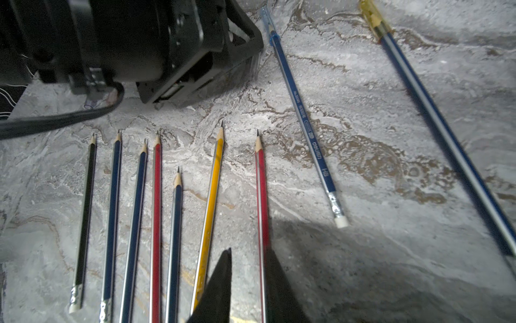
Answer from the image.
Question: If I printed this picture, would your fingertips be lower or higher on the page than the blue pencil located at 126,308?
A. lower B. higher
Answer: B

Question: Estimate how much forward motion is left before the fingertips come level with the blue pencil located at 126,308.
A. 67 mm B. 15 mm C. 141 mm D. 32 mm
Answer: B

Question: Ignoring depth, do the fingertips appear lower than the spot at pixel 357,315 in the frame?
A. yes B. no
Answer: B

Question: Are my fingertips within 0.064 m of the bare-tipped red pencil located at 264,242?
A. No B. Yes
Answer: B

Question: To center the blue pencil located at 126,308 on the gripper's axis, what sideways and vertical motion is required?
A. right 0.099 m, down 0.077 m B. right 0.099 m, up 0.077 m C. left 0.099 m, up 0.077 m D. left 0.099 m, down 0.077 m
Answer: D

